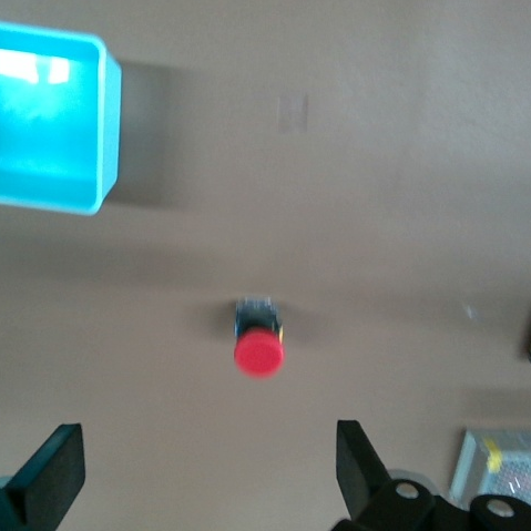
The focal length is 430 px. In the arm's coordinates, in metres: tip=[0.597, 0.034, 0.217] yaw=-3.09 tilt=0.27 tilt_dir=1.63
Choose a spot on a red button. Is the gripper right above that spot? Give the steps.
Red button: at (259, 354)
Spot straight below the gripper: (226, 249)
Error right in the image ≈ 0.026 m
Error up in the image ≈ -0.065 m
Image right, in the arm's axes = (cos(yaw), sin(yaw)) = (cos(-3.09), sin(-3.09)) = (-0.999, -0.052)
Image up, in the arm's axes = (-sin(yaw), cos(yaw)) = (0.052, -0.999)
Move = error right × image right + error up × image up = 0.026 × (-0.999, -0.052) + (-0.065) × (0.052, -0.999) = (-0.029, 0.064) m
Target = tip + move = (0.597, 0.034) + (-0.029, 0.064) = (0.568, 0.098) m
Distance to move = √((-0.029)² + 0.064²) = 0.070 m
Lined up (within 0.02 m)? 0.070 ≥ 0.02, so no
